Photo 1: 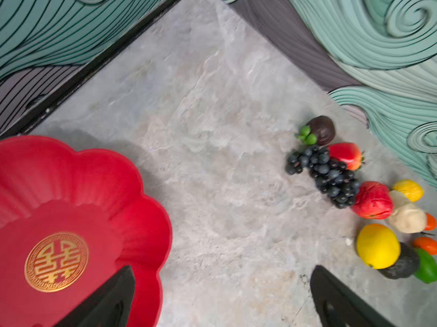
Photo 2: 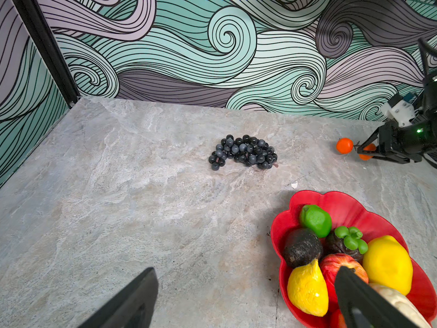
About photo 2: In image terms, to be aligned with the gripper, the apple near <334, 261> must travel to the left.
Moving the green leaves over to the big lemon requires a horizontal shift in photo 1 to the right.
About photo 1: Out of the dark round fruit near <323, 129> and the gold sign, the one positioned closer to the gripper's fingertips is the gold sign.
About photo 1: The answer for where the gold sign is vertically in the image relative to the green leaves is down.
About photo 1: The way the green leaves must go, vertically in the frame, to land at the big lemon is down.
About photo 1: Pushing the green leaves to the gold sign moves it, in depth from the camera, closer
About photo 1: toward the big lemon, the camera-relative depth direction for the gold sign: farther
